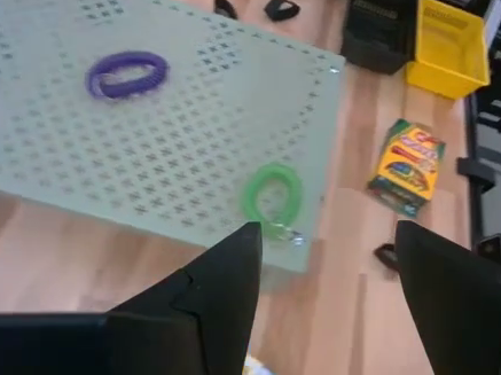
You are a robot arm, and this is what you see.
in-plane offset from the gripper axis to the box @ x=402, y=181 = right: 11.4 cm and down: 10.9 cm
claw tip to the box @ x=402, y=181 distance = 35.8 cm
